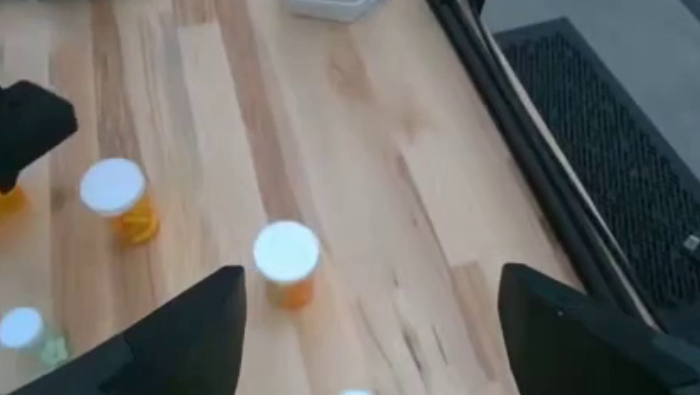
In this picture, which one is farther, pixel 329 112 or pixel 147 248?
pixel 329 112

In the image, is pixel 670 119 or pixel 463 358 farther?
pixel 670 119

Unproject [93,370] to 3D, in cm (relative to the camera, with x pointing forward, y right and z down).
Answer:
(6.5, -3.2, 2.1)

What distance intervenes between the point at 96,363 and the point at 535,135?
0.477 meters

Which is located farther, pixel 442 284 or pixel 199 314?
pixel 442 284

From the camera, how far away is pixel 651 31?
1884 mm

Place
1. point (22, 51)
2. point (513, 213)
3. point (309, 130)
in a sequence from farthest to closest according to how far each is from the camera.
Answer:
point (22, 51) → point (309, 130) → point (513, 213)

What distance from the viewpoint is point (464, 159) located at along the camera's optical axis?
0.500 meters

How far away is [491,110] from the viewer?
52.6cm

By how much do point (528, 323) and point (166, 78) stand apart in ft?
1.678

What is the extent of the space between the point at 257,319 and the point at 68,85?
31.4 centimetres

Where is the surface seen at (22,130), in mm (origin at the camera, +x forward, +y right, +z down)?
(314, -197, -40)

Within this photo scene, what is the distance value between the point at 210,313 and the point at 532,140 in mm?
453

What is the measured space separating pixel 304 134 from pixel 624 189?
0.554 metres

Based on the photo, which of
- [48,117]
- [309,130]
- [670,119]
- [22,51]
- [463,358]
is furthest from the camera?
[670,119]

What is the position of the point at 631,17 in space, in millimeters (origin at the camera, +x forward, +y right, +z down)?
(1918, 967, -620)

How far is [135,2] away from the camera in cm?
59.0

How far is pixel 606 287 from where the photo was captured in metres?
0.424

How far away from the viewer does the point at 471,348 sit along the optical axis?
0.411 metres

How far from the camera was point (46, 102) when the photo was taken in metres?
0.332

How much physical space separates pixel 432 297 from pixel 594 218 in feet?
0.501

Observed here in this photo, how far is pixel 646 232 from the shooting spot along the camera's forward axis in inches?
31.11

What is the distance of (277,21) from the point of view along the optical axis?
584mm
